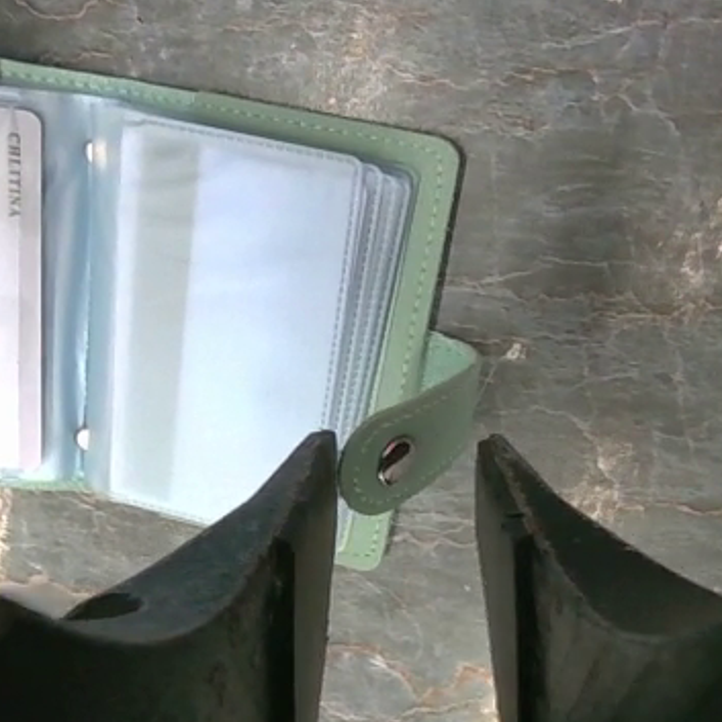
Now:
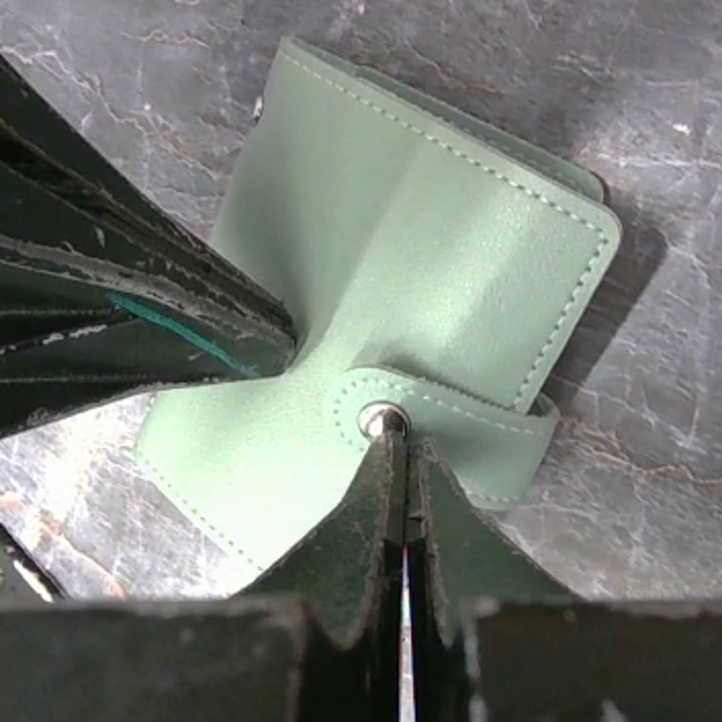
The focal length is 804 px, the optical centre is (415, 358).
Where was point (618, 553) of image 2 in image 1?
[667, 397]
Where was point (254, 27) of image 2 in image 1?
[155, 22]
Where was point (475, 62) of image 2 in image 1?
out of view
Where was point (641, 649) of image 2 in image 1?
on the gripper
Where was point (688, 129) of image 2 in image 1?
out of view
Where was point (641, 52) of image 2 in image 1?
out of view
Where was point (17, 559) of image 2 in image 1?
hidden
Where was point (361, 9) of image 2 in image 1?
out of view
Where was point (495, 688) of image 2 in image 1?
on the gripper
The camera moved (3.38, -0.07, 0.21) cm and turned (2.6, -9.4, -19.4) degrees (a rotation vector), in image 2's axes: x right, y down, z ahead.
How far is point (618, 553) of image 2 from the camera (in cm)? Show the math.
In image 1: (667, 397)
Lens distortion: small
Corrected for the turn = (667, 397) rotated by (-2.6, 9.4, 19.4) degrees = (784, 548)
Shift in x = 784 - 618 = 166 px
Pixels from centre = 784 - 415 = 369 px
Depth = (focal length * move right - pixels from centre * move ahead) / shift = (804 * 3.38 - 369 * 0.21) / 166 = (2717.52 - 77.49) / 166 = 2640.03 / 166 = 15.9 cm
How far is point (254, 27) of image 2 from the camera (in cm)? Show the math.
In image 1: (155, 22)
Lens distortion: small
Corrected for the turn = (155, 22) rotated by (-2.6, 9.4, 19.4) degrees = (408, 30)
Shift in x = 408 - 254 = 154 px
Pixels from centre = 408 - 415 = -7 px
Depth = (focal length * move right - pixels from centre * move ahead) / shift = (804 * 3.38 - (-7) * 0.21) / 154 = (2717.52 - (-1.47)) / 154 = 2718.99 / 154 = 17.7 cm
